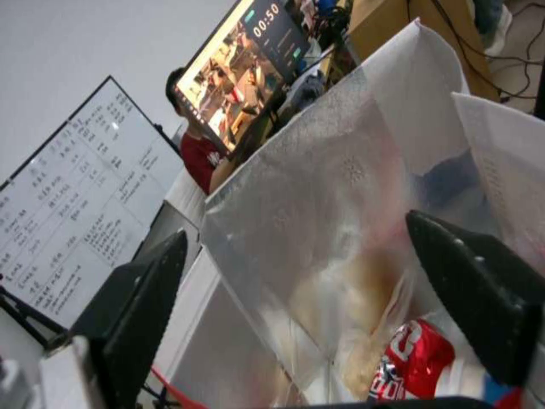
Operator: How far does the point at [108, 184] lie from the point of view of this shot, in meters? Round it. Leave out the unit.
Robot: 2.06
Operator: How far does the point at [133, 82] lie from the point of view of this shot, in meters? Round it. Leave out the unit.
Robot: 2.25
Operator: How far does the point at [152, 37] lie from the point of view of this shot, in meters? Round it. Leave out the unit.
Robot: 2.39
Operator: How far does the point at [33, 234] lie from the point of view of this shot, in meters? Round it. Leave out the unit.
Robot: 1.74
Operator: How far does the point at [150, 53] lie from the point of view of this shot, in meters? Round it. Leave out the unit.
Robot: 2.36
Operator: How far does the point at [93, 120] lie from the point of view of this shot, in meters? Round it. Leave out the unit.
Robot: 2.04
